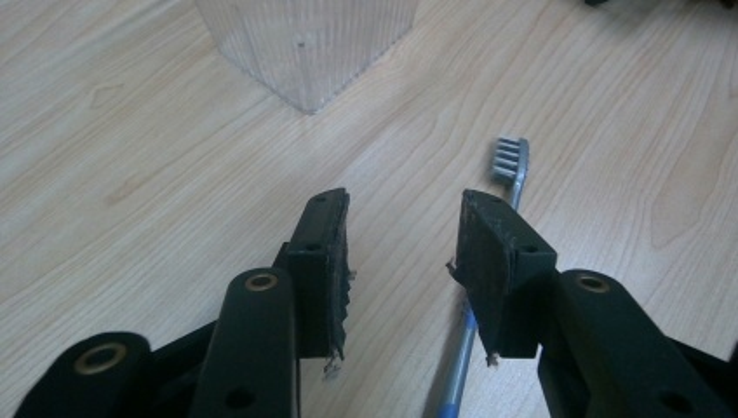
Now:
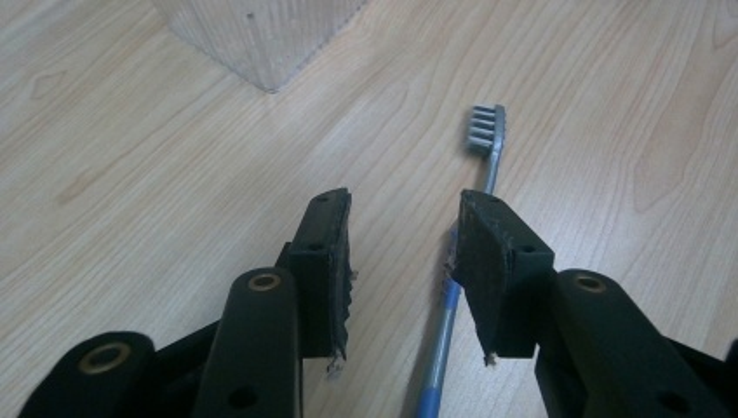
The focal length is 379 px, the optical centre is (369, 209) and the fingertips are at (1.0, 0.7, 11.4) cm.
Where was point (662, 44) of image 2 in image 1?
[680, 90]
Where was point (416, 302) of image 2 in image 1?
[437, 320]
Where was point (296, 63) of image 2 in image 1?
[334, 89]
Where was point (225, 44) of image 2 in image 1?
[271, 67]
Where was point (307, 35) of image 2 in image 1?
[345, 64]
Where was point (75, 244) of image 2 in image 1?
[119, 243]
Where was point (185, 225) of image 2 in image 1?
[222, 232]
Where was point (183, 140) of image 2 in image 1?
[225, 153]
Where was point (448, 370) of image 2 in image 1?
[466, 388]
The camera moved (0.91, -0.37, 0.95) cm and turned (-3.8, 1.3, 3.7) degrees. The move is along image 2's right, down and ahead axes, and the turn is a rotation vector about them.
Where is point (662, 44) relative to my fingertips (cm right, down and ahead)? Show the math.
Match in image 1: (680, 90)
Lens distortion: small
Corrected for the turn = (680, 90) rotated by (3.8, -1.3, -3.7) degrees = (664, 44)
Shift in x = 664 − 662 = 2 px, too small to triangulate
Depth ≈ 22.2 cm
Right of the camera ≈ 17.4 cm
Down from the camera ≈ -9.8 cm
Offset = (right, down, depth) − fingertips = (17.4, -9.8, 22.2) − (1.0, 0.7, 11.4) = (16.4, -10.5, 10.8) cm
Between the fingers? no
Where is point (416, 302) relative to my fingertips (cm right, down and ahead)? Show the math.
Match in image 1: (437, 320)
Lens distortion: small
Corrected for the turn = (437, 320) rotated by (3.8, -1.3, -3.7) degrees = (433, 289)
Shift in x = 433 − 416 = 17 px
Pixels from centre = 433 − 369 = 64 px
Depth = (focal length × move right − pixels from centre × move ahead) ÷ shift = (379 × 0.91 − 64 × 0.95) ÷ 17 = (344.89 − 60.8) ÷ 17 = 284.09 ÷ 17 = 16.7 cm
Right of the camera = (x − centre x) × depth ÷ focal length = (416 − 369) × 16.7 ÷ 379 = 2.1 cm
Down from the camera = (y − centre y) × depth ÷ focal length = (302 − 209) × 16.7 ÷ 379 = 4.1 cm
Offset = (right, down, depth) − fingertips = (2.1, 4.1, 16.7) − (1.0, 0.7, 11.4) = (1.1, 3.4, 5.3) cm
Between the fingers? no
